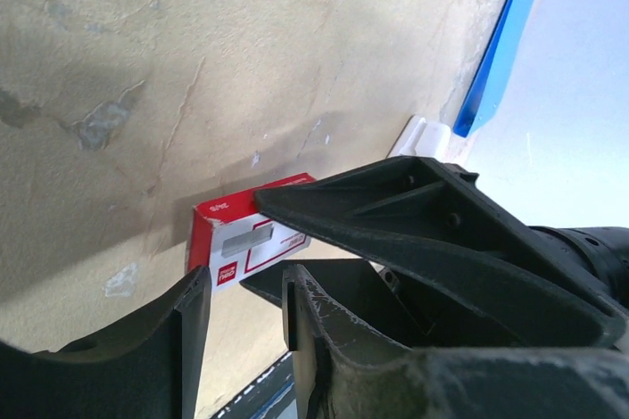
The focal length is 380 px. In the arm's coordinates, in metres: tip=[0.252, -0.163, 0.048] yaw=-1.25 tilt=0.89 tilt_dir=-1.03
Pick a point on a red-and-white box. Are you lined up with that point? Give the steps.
Red-and-white box: pixel (241, 242)
Spot straight below the gripper: (177, 225)
Gap right in the image: about 0.007 m
Gap up in the image: about 0.003 m
Image right, in the arm's axes = (cos(yaw), sin(yaw)) = (cos(-1.25), sin(-1.25)) = (0.315, -0.949)
Image up, in the arm's axes = (-sin(yaw), cos(yaw)) = (0.949, 0.315)
Move = gap right * image right + gap up * image up = 0.007 * (0.315, -0.949) + 0.003 * (0.949, 0.315) = (0.005, -0.006) m
Target = tip + move = (0.252, -0.163) + (0.005, -0.006) = (0.257, -0.169) m
Distance to move = sqrt(0.005^2 + (-0.006)^2) = 0.008 m
Lined up (within 0.02 m)? 0.008 < 0.02, so yes
